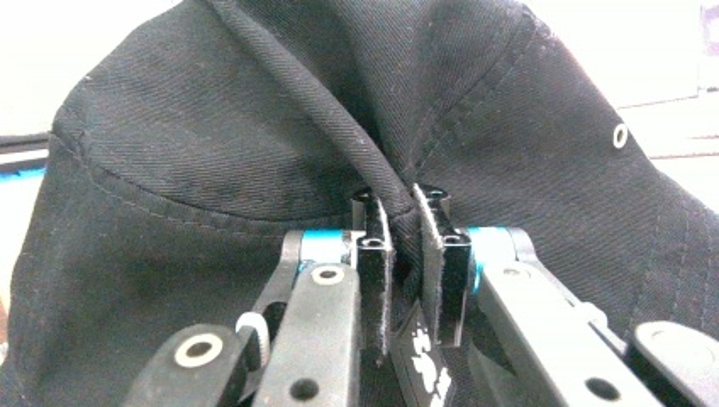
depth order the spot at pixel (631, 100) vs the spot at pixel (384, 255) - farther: spot at pixel (631, 100)
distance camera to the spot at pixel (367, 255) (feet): 0.3
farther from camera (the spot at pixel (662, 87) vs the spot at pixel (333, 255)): spot at pixel (662, 87)
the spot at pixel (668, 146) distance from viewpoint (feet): 4.3
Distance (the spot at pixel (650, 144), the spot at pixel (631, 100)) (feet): 0.6
